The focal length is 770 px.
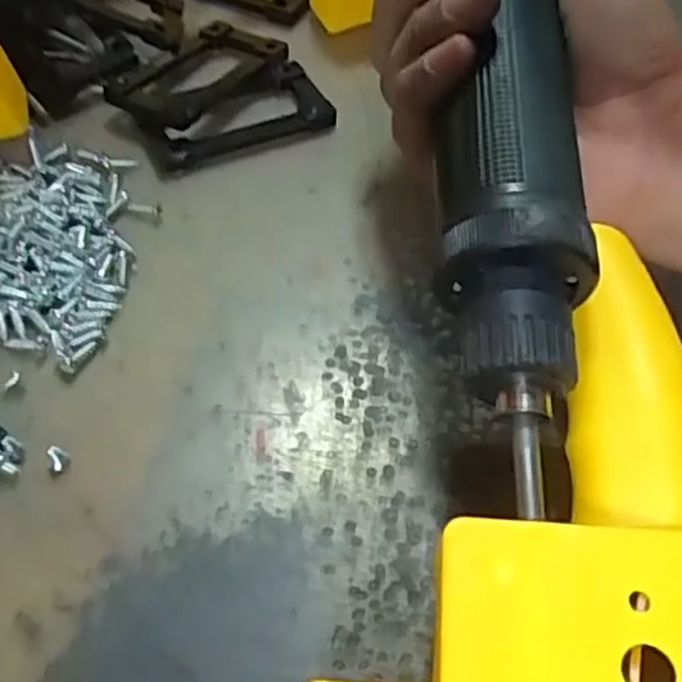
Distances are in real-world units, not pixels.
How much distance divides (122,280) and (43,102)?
10.7 cm

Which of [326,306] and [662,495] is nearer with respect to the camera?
[662,495]

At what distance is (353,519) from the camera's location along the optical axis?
0.212 meters

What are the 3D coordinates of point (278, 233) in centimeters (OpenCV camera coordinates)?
(-2.3, -4.0, 28.7)

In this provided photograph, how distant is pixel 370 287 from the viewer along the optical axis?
0.267m

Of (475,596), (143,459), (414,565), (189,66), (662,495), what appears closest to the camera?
(475,596)

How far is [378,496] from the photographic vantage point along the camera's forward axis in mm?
217

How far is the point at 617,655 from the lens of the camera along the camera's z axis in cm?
15.3

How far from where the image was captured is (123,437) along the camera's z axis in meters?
0.231

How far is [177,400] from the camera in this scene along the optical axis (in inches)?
9.37

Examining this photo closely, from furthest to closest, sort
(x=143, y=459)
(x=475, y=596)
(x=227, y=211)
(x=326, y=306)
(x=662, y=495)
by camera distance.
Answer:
(x=227, y=211) > (x=326, y=306) > (x=143, y=459) > (x=662, y=495) > (x=475, y=596)

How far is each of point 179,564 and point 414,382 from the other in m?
0.088

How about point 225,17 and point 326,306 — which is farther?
point 225,17

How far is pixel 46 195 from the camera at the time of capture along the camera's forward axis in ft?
0.933

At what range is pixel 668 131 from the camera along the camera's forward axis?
21.9 centimetres

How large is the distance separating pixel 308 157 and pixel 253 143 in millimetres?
23

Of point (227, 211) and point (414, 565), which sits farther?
point (227, 211)

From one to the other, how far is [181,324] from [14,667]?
112 millimetres

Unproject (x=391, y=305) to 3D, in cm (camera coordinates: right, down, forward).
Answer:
(1.7, -1.2, 26.2)

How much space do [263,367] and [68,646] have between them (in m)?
0.096

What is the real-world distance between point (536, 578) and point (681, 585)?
0.030 metres

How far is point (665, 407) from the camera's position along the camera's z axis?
19.6 centimetres

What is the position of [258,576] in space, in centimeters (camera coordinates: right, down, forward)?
(-2.1, 6.1, 20.2)
